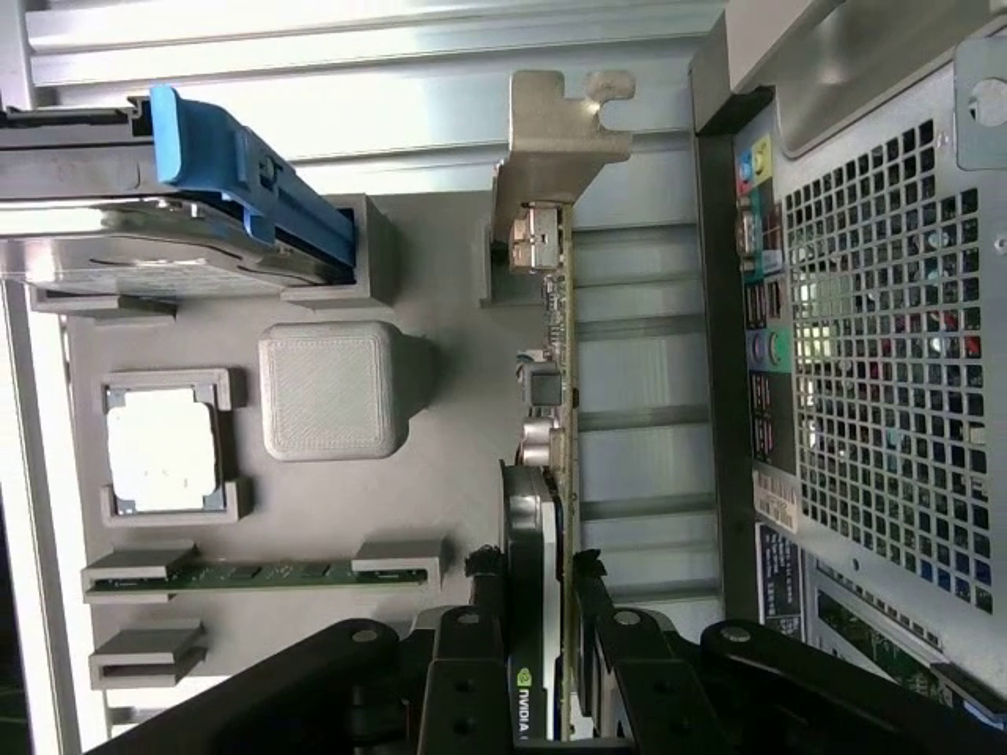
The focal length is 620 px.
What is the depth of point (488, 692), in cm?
8.2
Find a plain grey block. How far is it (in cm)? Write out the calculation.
Location: (329, 392)
Edges: (347, 320), (351, 459)
Size in pixels = √((351 - 347)² + (459 - 320)²) = 139 px
Actual size ≈ 2.9 cm
Depth = focal length · actual size / size in pixels = 620 · 2.9 / 139 = 12.9 cm
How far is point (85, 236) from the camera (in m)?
0.12
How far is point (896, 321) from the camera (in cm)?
15.8
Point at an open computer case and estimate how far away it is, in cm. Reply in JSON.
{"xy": [883, 316], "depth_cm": 16.4}
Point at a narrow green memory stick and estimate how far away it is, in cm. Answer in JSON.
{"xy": [260, 574], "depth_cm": 25.7}
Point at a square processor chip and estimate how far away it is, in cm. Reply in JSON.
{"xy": [164, 449], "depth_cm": 25.2}
